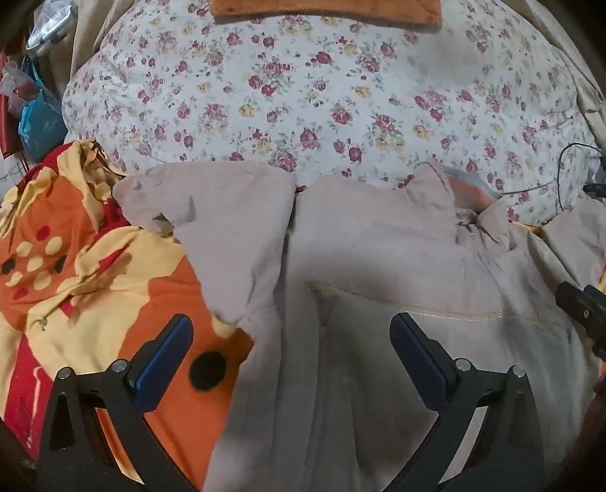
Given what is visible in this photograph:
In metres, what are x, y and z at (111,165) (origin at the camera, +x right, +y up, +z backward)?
(-0.380, 0.174, -0.361)

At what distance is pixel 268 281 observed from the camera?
6.13 inches

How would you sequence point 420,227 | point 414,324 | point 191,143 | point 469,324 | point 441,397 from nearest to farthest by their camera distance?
point 441,397
point 414,324
point 469,324
point 420,227
point 191,143

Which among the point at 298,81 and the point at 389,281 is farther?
the point at 298,81

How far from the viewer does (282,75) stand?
0.287 metres

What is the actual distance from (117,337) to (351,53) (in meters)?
0.475

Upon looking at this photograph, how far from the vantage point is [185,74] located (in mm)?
307

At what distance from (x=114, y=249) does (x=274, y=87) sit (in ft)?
1.068

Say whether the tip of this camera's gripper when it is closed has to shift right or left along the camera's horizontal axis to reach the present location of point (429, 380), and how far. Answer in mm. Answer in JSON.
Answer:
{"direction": "right", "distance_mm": 51}

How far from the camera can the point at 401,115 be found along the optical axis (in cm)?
27.4

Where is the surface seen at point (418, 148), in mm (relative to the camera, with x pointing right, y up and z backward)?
(183, 145, -280)

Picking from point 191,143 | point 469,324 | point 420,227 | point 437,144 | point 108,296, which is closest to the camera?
point 469,324

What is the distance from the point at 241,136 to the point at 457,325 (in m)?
0.357

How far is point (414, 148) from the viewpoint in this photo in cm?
28.1

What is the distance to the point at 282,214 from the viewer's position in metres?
0.219

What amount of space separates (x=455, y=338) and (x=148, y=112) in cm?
55.3

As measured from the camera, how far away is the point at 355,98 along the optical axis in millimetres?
281

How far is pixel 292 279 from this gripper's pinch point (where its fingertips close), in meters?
0.052

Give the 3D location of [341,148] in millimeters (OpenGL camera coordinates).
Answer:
(69, 140, -300)

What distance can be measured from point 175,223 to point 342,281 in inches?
6.11

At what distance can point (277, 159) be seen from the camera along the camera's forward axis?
0.320m

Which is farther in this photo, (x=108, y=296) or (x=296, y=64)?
(x=296, y=64)

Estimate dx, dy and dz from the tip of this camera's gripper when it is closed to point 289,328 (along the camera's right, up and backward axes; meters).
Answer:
(-0.001, -0.018, -0.016)

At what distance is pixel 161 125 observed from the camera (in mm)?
326

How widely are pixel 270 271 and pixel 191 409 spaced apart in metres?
0.116

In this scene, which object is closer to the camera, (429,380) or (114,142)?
(429,380)

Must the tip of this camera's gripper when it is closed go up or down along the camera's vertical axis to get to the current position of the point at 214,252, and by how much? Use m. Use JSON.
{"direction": "up", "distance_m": 0.032}
